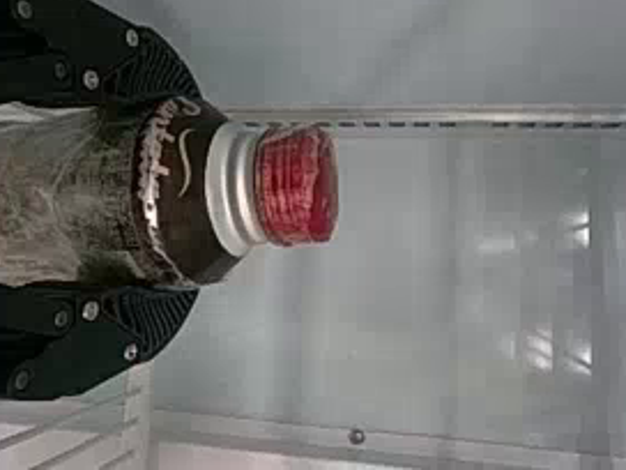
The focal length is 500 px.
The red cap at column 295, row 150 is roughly 2 cm across.
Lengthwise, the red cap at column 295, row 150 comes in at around 3 cm.
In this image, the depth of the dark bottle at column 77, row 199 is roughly 12 cm.
